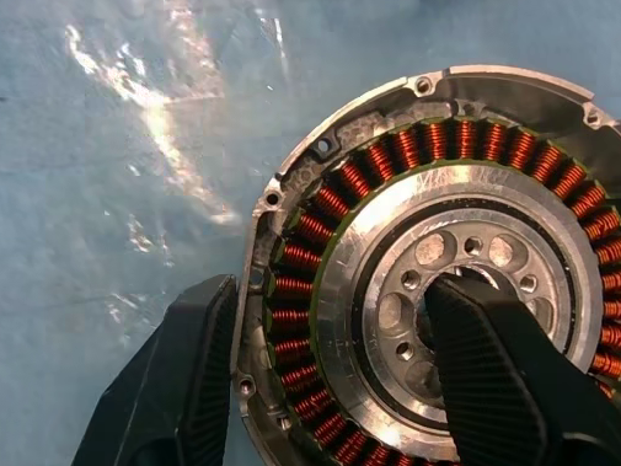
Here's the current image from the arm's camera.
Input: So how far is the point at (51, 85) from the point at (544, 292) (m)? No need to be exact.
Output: about 0.13 metres
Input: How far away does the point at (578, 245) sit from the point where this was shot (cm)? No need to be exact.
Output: about 11 centimetres
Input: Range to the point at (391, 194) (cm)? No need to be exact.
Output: about 11 centimetres
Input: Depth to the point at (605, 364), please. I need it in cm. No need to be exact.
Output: about 12 centimetres
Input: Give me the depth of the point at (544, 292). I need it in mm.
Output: about 111 millimetres
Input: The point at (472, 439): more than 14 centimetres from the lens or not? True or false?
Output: false
